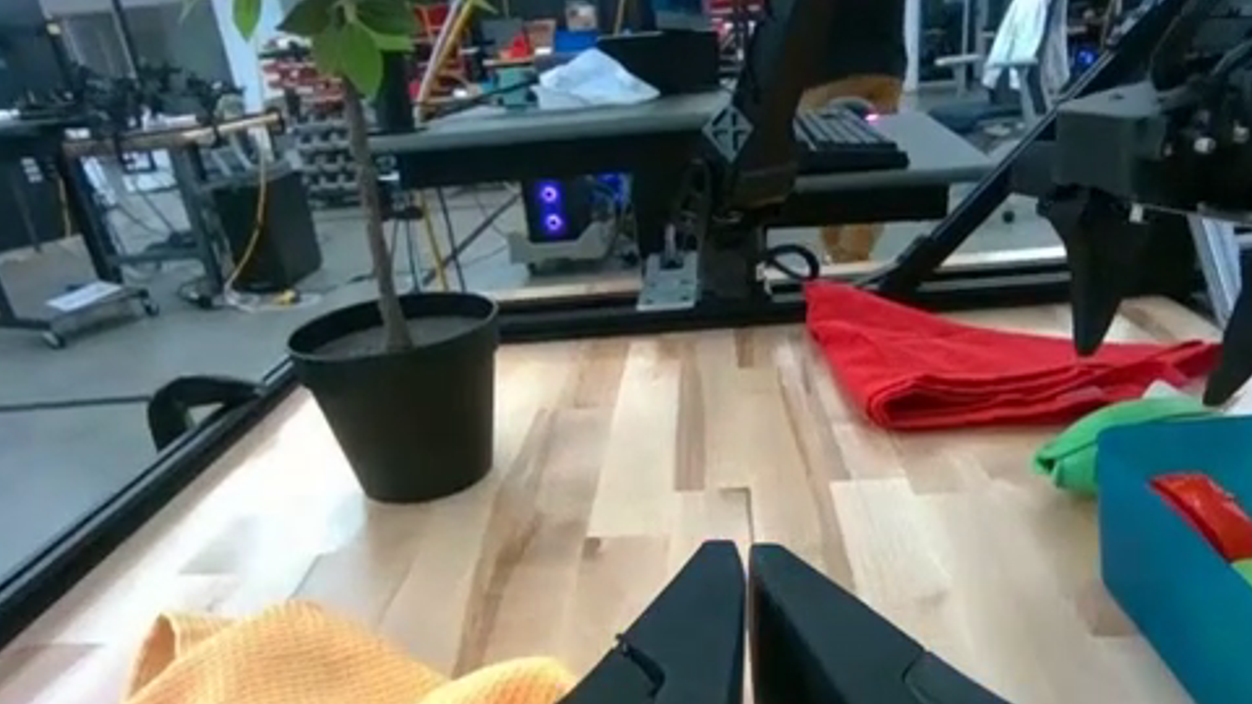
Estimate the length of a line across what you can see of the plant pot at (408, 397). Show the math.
True size ≈ 9.9 cm
Opposite edges: (316, 397), (494, 397)
Size in pixels = 494 - 316 = 178 px
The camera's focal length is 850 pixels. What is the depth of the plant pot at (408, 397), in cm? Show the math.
Distance = focal length * true size / size in pixels = 850 * 9.9 / 178 = 47.3 cm
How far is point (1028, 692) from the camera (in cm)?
31.5
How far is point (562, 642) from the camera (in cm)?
37.0
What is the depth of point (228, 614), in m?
0.41
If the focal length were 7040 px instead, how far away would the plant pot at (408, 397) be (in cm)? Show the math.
Distance = focal length * true size / size in pixels = 7040 * 9.9 / 178 = 391.6 cm
